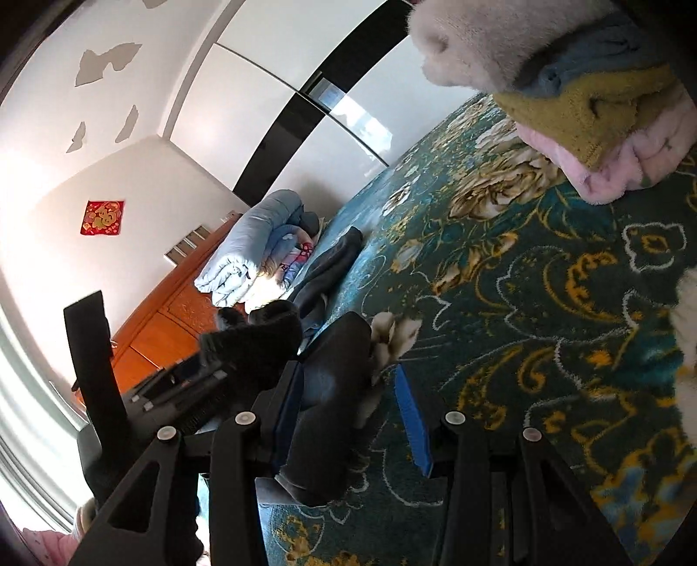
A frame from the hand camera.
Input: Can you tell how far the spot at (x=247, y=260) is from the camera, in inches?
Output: 45.3
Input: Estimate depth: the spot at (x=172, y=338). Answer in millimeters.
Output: 1157
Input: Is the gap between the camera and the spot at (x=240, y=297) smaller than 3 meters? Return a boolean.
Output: true
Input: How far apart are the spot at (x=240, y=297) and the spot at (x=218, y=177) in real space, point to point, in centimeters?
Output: 140.0
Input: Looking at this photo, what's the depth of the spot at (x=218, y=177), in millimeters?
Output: 2013
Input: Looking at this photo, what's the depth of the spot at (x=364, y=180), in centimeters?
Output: 177.2
